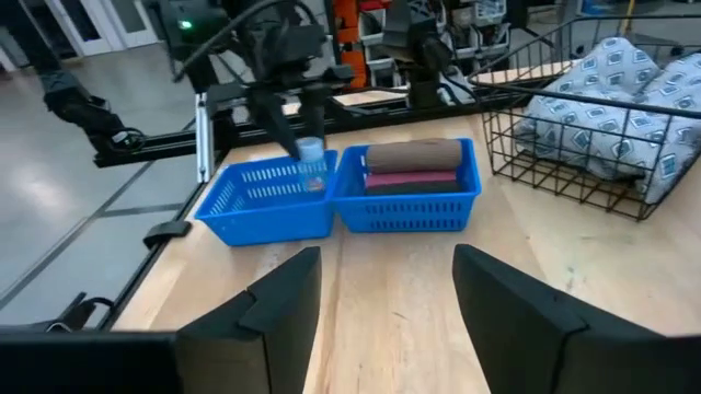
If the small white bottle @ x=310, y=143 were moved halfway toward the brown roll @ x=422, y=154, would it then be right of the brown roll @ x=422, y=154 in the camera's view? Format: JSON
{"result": "no"}
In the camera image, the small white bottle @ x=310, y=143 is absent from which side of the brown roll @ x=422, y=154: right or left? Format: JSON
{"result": "right"}
